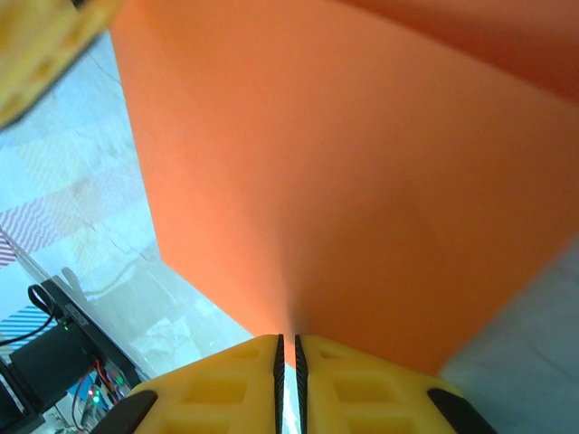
> Let me check the distance from the sheet at (344,181) to the surface at (336,391). Reply in plain English.
The segment joining the sheet at (344,181) and the surface at (336,391) has a length of 37 mm.
> Distance from camera: which is greater, the surface at (125,294) or the sheet at (344,181)? Reply in plain English.
In terms of distance to the camera, between the surface at (125,294) and the sheet at (344,181) the larger belongs to the surface at (125,294).
> I'm trying to tell which is farther from the camera, the surface at (230,279) or the surface at (353,322). Reply in plain English.
Between the surface at (230,279) and the surface at (353,322), the one lying at greater depth is the surface at (230,279).
